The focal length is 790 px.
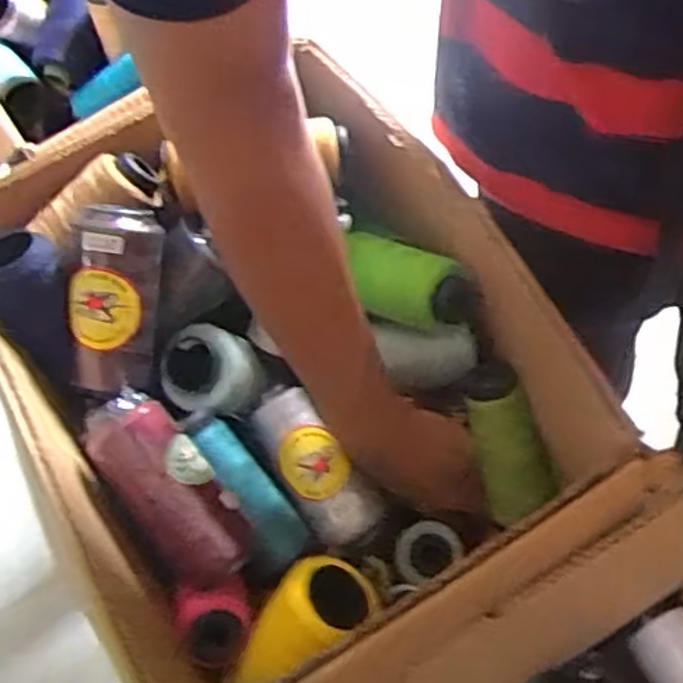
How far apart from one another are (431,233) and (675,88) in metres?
0.189

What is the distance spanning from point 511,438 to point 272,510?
16.4 cm

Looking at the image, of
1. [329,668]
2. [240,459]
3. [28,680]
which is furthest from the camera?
[28,680]

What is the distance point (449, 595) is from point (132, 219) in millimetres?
283

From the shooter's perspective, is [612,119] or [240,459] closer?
[612,119]

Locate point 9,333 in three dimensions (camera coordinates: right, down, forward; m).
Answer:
(-0.191, -0.004, 0.471)

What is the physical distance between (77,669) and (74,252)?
827 millimetres

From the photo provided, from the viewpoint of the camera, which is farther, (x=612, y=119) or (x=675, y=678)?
(x=675, y=678)

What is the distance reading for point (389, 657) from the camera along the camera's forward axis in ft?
1.249

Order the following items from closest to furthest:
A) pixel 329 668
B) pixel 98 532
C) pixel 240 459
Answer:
pixel 329 668 → pixel 98 532 → pixel 240 459

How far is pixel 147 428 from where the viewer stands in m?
0.451

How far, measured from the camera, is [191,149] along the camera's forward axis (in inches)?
14.31

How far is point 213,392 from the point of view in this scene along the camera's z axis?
505mm

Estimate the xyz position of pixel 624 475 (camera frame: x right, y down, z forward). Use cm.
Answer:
(14.4, 6.8, 39.6)

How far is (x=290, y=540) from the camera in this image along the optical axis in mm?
499

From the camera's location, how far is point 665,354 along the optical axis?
0.752 meters

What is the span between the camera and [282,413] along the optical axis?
525 millimetres

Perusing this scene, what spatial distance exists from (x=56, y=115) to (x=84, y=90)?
5.2 centimetres

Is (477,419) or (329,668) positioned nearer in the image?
(329,668)

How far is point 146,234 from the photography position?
483mm

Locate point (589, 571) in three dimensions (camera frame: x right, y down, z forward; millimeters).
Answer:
(128, 119, 402)

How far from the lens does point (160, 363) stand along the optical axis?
0.513 m

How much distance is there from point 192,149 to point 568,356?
0.229 metres
